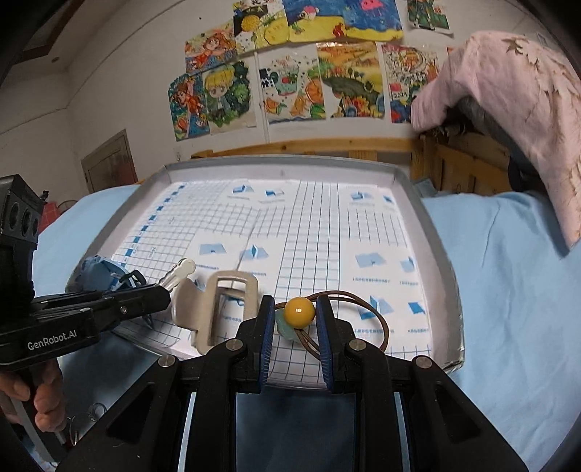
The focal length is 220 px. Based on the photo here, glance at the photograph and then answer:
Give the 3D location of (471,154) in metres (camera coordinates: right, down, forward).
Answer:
(0.517, -0.262, 0.451)

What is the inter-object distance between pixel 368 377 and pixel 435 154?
0.916 m

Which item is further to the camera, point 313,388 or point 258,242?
point 258,242

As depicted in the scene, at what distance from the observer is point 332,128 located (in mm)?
858

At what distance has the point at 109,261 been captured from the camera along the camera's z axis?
16.0cm

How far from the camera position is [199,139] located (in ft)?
3.335

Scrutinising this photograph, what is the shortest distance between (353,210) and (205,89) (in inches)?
42.80

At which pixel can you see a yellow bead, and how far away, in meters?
(299, 310), 0.122 meters

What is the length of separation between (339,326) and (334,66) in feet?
3.283

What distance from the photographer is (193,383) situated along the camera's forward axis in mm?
64

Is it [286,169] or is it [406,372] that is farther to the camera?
[286,169]

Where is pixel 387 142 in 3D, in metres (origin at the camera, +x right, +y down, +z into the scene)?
(0.390, -0.424, 0.794)

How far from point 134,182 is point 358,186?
64.30 inches

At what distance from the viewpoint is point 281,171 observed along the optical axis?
28.7cm

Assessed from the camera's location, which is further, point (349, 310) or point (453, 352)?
point (349, 310)

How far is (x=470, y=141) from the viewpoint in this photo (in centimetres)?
44.6

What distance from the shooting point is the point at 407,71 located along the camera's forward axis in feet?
2.057

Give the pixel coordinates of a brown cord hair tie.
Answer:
(367,312)

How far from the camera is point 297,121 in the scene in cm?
87.6
